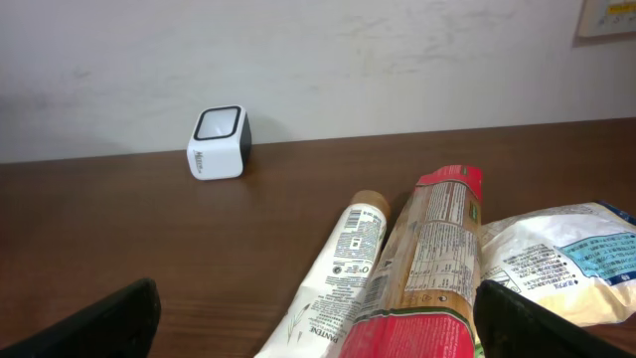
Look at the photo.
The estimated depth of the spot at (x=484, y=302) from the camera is 9.0 cm.
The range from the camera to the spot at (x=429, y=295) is 19.8 cm.
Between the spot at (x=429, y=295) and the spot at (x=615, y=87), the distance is 54.7 cm.
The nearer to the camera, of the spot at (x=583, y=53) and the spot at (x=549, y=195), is the spot at (x=549, y=195).
